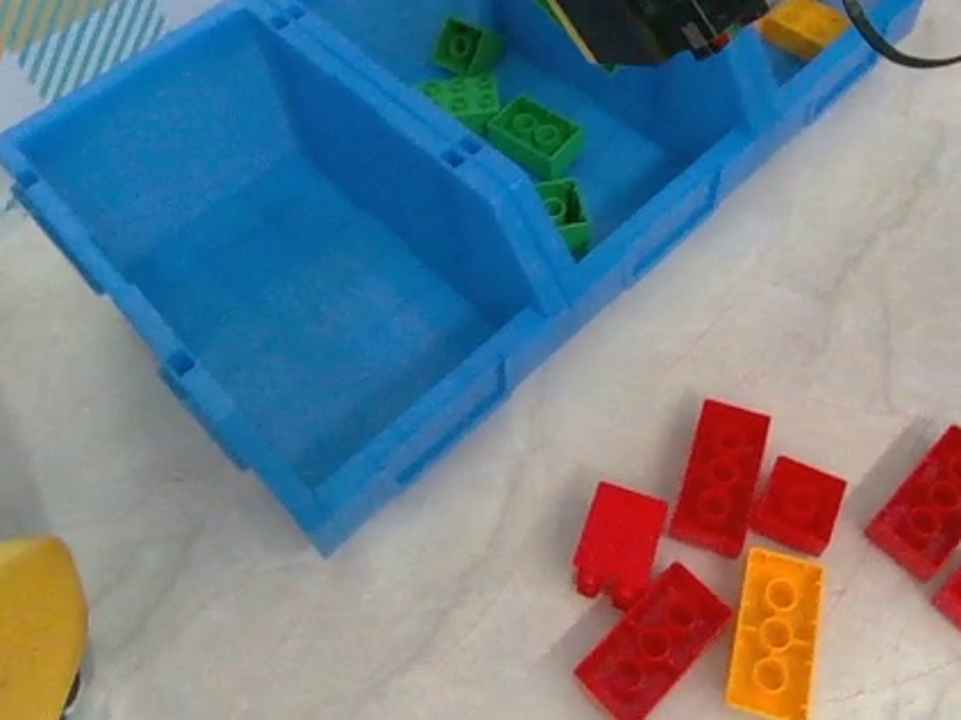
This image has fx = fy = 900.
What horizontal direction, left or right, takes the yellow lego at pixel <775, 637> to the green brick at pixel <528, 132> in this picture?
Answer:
left
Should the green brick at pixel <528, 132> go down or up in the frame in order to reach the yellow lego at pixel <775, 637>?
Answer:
down
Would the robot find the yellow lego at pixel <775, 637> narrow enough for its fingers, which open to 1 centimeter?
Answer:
nope
